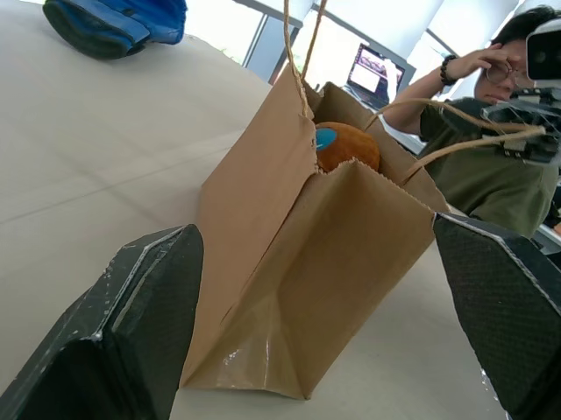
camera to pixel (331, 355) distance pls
19.6 centimetres
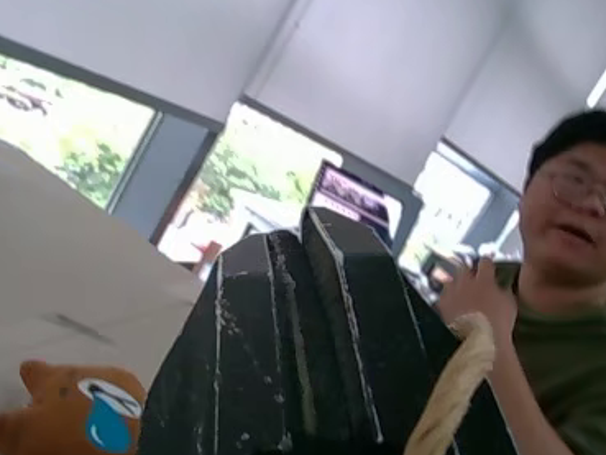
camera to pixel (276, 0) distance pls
134.1 centimetres
